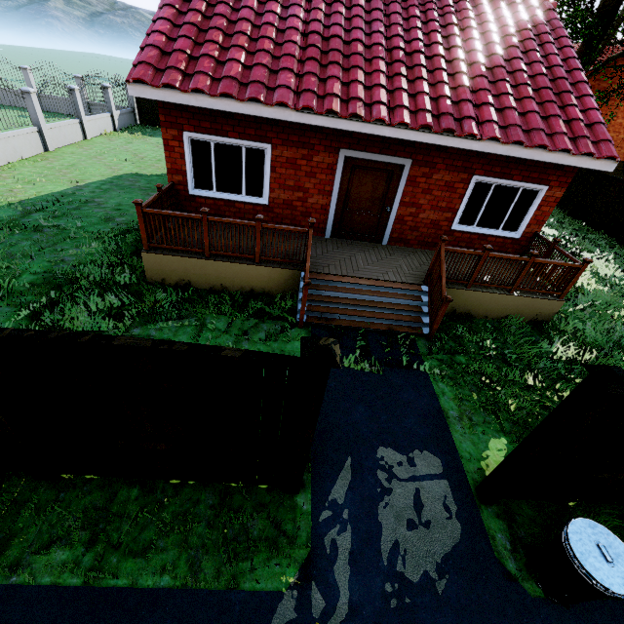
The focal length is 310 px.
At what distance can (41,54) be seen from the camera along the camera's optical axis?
68.4m

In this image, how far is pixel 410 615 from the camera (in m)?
3.33

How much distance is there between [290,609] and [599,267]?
14.5 metres

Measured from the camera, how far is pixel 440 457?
474 centimetres

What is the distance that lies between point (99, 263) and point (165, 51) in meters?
4.84

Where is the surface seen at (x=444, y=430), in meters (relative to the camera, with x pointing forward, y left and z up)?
(5.12, -2.17, -1.94)

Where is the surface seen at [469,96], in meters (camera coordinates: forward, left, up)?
(7.02, -3.54, 4.86)

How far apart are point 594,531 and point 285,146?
8.29 m

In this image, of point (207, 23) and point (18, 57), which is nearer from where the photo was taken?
point (207, 23)

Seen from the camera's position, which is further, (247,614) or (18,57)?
(18,57)

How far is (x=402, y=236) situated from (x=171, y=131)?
6.29 meters

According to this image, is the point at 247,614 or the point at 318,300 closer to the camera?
the point at 247,614

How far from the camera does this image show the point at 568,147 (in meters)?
6.74

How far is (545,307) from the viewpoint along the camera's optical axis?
7750mm

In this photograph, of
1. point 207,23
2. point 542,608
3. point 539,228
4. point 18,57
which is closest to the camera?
point 542,608

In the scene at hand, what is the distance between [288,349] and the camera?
608 centimetres

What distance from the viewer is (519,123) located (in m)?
6.86

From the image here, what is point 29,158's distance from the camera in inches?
491

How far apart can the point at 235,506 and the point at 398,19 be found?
36.0 ft

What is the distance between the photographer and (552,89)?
7.55m

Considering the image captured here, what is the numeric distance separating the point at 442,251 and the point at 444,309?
4.24ft

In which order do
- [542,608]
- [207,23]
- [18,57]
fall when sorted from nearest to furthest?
[542,608]
[207,23]
[18,57]

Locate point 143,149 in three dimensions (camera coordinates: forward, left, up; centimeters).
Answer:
(1638, 883, 852)
